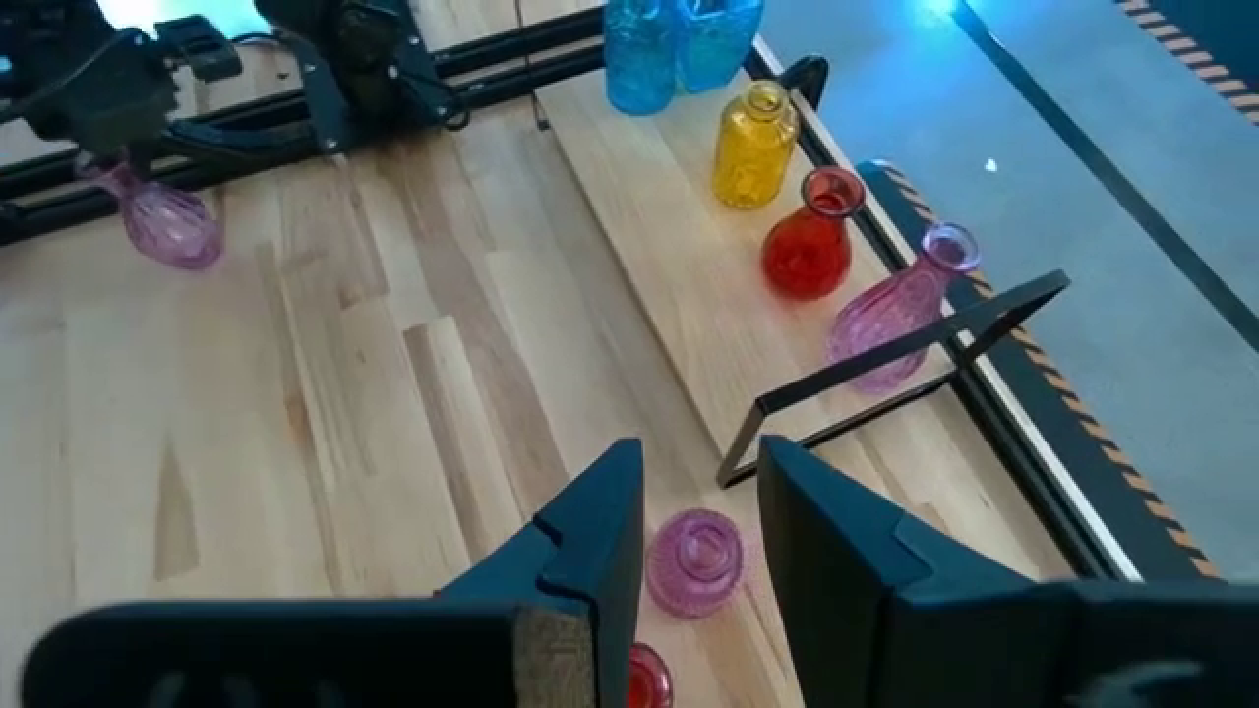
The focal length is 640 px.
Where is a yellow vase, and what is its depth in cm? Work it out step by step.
Location: (758, 134)
Opposite edges: (743, 206), (768, 81)
Size in the image = √((768 - 743)² + (206 - 81)²) = 127 px
True size ≈ 10.1 cm
Depth = focal length · true size / size in the image = 640 · 10.1 / 127 = 50.9 cm
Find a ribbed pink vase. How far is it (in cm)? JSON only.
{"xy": [697, 547], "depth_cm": 36.2}
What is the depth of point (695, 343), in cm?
49.4
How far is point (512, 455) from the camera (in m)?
0.498
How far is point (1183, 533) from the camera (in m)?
1.316
